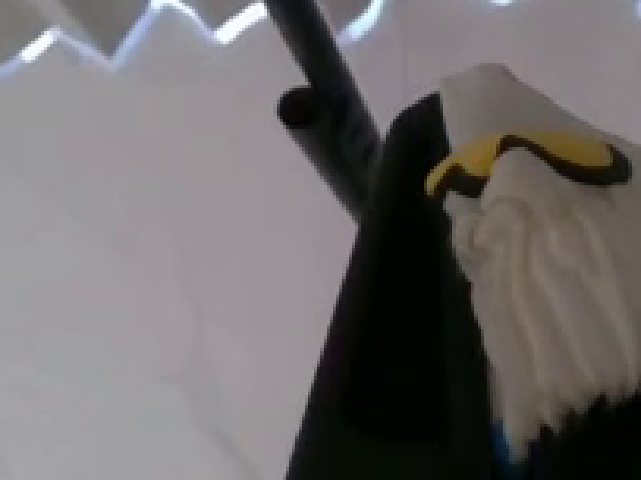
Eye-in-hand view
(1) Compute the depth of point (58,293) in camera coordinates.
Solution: 1.323 m.
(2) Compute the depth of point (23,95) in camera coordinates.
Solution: 1.458 m.
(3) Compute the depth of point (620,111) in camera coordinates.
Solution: 1.205 m.
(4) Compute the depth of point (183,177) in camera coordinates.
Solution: 1.344 m.
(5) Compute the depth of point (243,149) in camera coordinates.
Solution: 1.336 m.
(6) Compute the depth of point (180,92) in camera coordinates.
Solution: 1.393 m.
